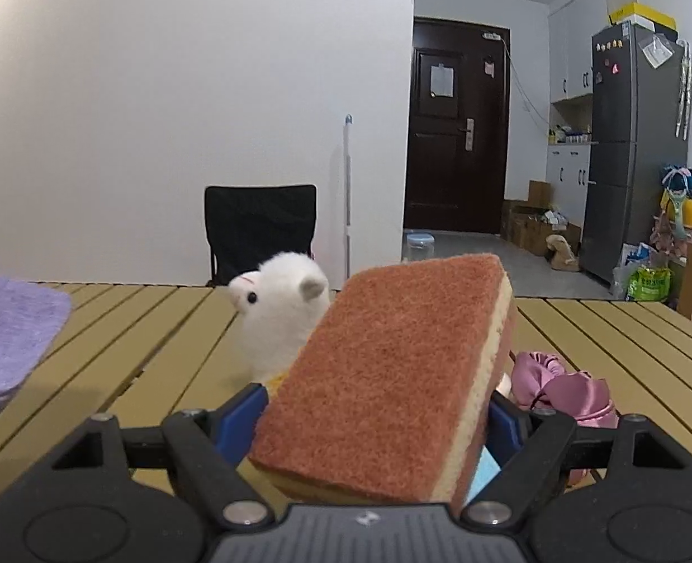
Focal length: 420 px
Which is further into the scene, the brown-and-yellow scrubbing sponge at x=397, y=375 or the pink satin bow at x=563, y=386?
pink satin bow
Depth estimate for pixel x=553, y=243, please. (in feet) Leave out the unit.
9.4
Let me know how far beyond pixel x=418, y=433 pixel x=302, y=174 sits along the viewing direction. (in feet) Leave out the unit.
5.2
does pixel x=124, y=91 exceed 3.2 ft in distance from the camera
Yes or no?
Yes
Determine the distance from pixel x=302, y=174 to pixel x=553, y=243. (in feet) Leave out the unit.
7.0
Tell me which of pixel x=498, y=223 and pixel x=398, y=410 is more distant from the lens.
pixel x=498, y=223
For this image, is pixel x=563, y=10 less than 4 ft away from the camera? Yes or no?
No
